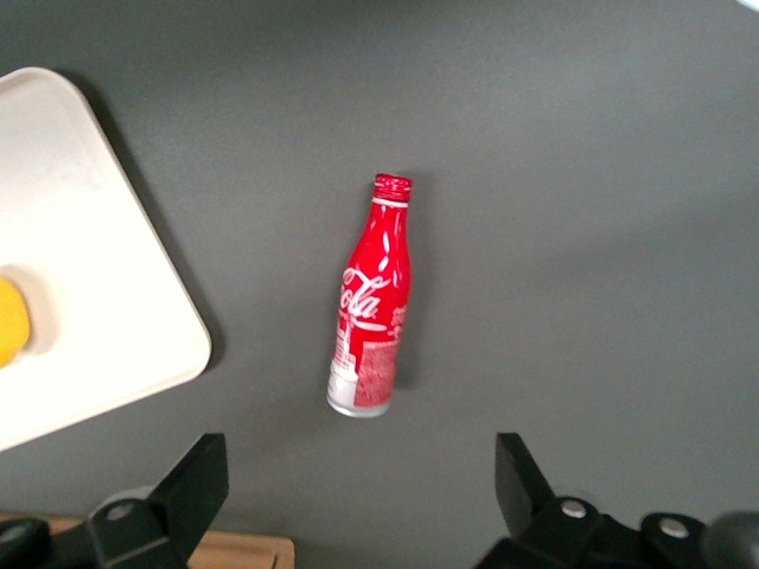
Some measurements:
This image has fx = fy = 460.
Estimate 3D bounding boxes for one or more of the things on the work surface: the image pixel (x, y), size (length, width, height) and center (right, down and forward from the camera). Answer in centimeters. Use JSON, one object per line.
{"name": "red coca-cola bottle", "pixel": [375, 291], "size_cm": [18.1, 4.9, 5.4], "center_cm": [-0.3, 0.9, 35.5]}

